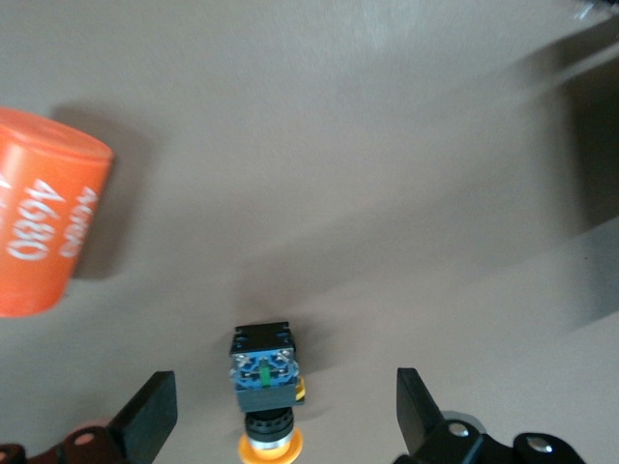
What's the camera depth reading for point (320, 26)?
7.2 inches.
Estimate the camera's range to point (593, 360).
10.7 inches.
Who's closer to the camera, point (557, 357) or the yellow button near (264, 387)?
The yellow button near (264, 387).
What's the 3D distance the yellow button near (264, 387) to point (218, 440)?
3.0 inches.
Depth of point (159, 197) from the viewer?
7.7 inches.
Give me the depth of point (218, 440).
9.7 inches.
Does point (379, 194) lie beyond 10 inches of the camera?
No.
